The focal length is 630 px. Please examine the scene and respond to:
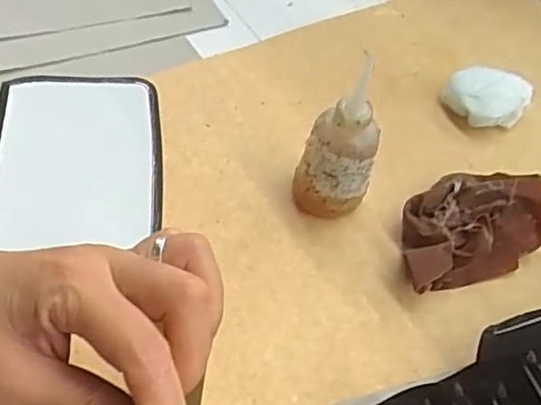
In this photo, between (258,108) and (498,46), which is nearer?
(258,108)

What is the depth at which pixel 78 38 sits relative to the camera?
66.2 centimetres

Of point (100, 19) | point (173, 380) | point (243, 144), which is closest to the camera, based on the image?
point (173, 380)

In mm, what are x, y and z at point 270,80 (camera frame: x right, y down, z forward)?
(0, -130, 666)

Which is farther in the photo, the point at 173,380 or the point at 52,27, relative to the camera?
the point at 52,27

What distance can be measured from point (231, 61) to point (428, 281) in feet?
1.042

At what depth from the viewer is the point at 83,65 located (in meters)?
0.642

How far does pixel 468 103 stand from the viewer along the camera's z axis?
0.650 meters

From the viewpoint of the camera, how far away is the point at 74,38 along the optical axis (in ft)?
2.168

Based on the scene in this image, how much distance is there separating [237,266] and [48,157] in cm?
21.4

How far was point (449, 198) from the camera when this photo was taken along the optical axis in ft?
1.901

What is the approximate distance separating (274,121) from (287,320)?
222 mm

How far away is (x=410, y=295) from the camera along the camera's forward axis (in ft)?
1.782

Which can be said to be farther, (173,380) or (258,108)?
(258,108)

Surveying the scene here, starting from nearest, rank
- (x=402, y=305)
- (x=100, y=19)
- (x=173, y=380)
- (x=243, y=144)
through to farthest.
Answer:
(x=173, y=380)
(x=402, y=305)
(x=243, y=144)
(x=100, y=19)

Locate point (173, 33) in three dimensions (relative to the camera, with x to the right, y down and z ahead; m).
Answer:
(-0.107, -0.187, 0.691)

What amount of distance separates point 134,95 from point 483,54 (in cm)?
40.1

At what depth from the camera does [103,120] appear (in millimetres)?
605

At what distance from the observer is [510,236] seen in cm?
56.1

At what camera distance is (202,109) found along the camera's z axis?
0.632 metres

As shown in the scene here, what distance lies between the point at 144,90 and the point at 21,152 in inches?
5.29

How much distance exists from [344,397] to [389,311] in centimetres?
8.8

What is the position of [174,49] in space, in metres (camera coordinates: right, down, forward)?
(-0.104, -0.166, 0.678)
